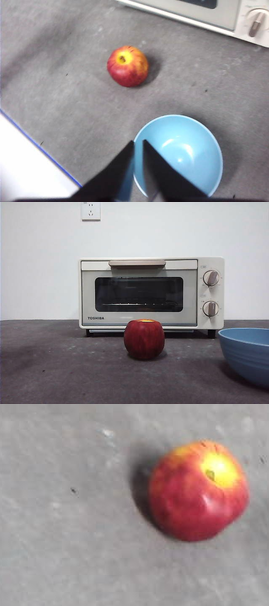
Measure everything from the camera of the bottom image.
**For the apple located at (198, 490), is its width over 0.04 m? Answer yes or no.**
Yes

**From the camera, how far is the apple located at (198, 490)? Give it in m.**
Roughly 0.357 m

